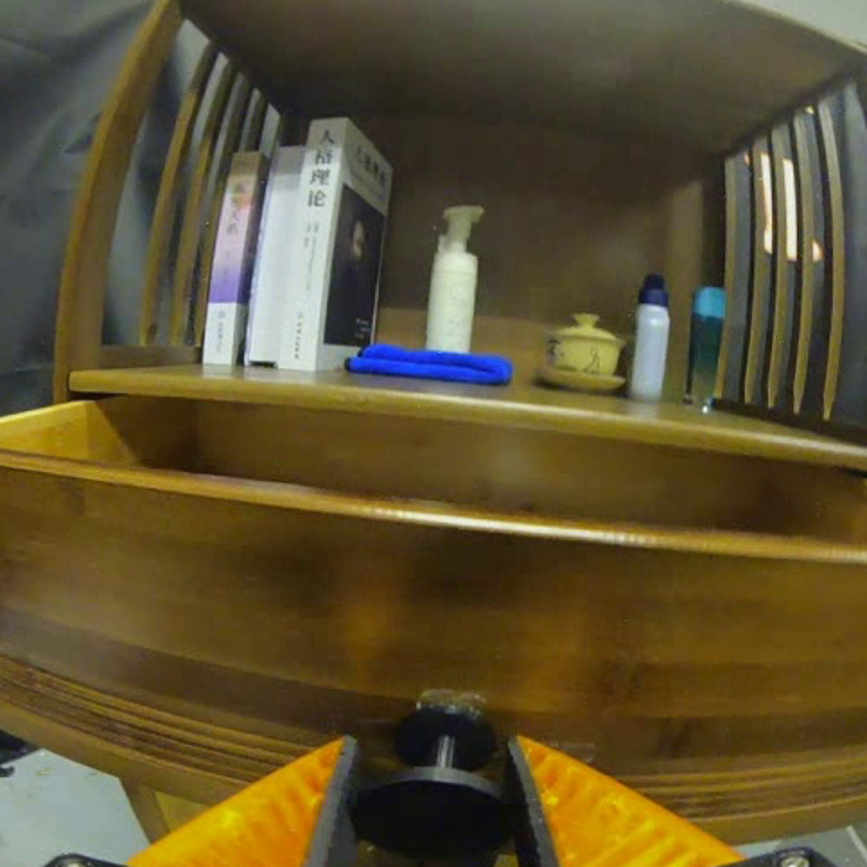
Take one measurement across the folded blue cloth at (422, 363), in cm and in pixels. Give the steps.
Physical size ~ 13.8 cm
Endpoints: (353, 357), (512, 372)
Size in the image = sqrt((512 - 353)**2 + (372 - 357)**2) = 160 px
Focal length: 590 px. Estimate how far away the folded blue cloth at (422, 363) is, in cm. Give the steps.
Depth = focal length * physical size / size in the image = 590 * 13.8 / 160 = 50.9 cm
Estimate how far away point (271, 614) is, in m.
0.149
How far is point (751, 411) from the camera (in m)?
0.502
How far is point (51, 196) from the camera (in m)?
0.727
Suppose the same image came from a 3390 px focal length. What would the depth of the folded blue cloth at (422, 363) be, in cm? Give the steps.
Depth = focal length * physical size / size in the image = 3390 * 13.8 / 160 = 292.4 cm
